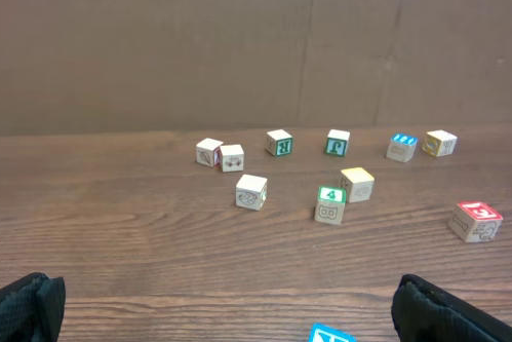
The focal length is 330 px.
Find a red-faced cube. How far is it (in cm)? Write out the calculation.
Location: (475, 221)
Edge pixels: (465, 240), (484, 203)
Size in pixels = sqrt((484 - 465)^2 + (240 - 203)^2) = 42 px
Physical size ≈ 4.4 cm
Distance = focal length * physical size / size in pixels = 330 * 4.4 / 42 = 34.6 cm
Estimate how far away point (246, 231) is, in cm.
37.0
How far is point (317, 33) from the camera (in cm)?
54.5
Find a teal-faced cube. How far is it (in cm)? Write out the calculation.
Location: (339, 137)
Edge pixels: (335, 155), (340, 130)
Size in pixels = sqrt((340 - 335)^2 + (155 - 130)^2) = 25 px
Physical size ≈ 3.9 cm
Distance = focal length * physical size / size in pixels = 330 * 3.9 / 25 = 51.5 cm
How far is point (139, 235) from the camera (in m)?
0.37
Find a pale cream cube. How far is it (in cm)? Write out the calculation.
Location: (251, 184)
Edge pixels: (248, 207), (254, 176)
Size in pixels = sqrt((254 - 248)^2 + (207 - 176)^2) = 32 px
Physical size ≈ 3.8 cm
Distance = focal length * physical size / size in pixels = 330 * 3.8 / 32 = 39.2 cm
